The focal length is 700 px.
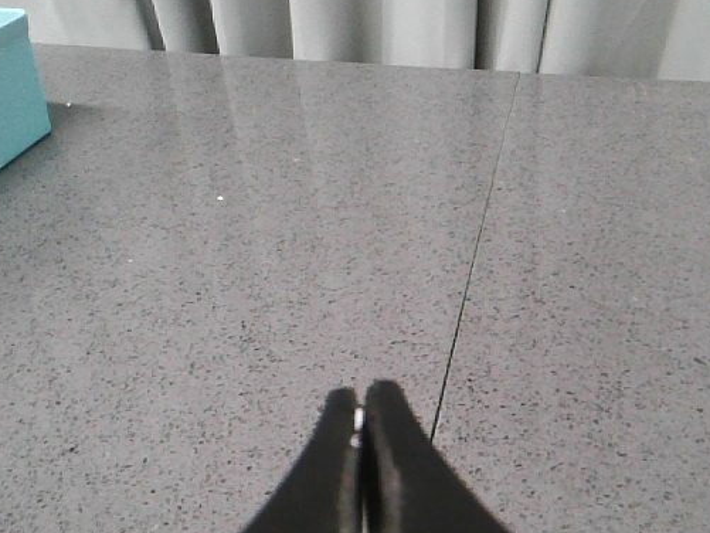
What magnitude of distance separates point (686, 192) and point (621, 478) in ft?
0.827

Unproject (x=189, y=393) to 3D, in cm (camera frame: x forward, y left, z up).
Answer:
(36.2, 8.5, -6.5)

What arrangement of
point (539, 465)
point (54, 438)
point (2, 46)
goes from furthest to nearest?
point (2, 46) > point (54, 438) > point (539, 465)

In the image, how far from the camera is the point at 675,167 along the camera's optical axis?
50.9cm

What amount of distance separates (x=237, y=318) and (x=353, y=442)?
1.049 feet

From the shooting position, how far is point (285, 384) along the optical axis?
363 mm

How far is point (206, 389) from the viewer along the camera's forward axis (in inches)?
14.30

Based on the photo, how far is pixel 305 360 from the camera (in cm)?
37.5

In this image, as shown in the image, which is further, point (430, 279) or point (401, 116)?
point (401, 116)

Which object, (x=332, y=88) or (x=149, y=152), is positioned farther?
(x=332, y=88)

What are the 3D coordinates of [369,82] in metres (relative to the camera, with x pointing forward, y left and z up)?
(0.658, -0.013, 0.174)

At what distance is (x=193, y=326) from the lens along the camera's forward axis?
0.401 meters

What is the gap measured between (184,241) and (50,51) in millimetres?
424

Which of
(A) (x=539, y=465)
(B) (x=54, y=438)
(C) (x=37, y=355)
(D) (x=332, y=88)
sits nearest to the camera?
(A) (x=539, y=465)

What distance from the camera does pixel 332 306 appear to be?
40.9cm

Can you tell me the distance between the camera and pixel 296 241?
461mm

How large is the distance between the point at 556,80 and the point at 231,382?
43.6 centimetres

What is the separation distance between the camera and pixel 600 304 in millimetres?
399

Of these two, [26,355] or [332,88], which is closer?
[26,355]

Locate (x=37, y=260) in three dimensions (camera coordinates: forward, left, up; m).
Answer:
(0.460, 0.207, 0.004)

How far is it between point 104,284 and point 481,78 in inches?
15.55

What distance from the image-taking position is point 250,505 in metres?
0.309

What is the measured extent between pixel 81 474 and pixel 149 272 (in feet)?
0.484
